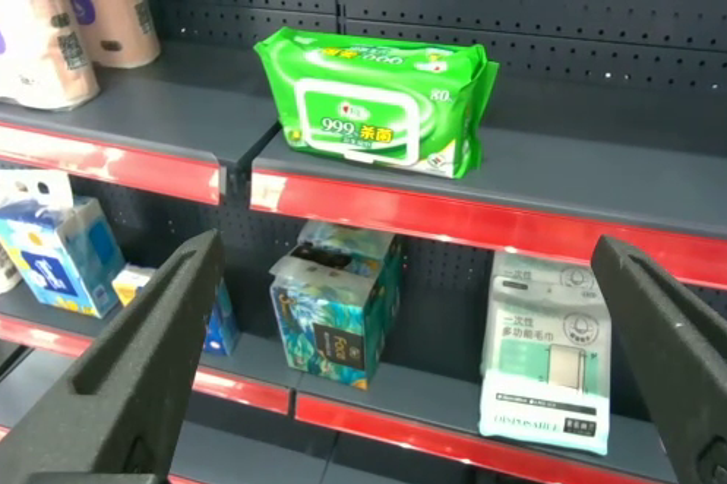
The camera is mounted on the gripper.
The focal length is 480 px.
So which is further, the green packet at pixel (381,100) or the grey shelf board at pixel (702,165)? The grey shelf board is more distant.
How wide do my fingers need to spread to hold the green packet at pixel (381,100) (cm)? My estimate is 10.4 cm.
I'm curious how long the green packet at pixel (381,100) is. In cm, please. close to 18.4 cm
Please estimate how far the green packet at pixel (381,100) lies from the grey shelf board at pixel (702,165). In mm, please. I get 321 mm.
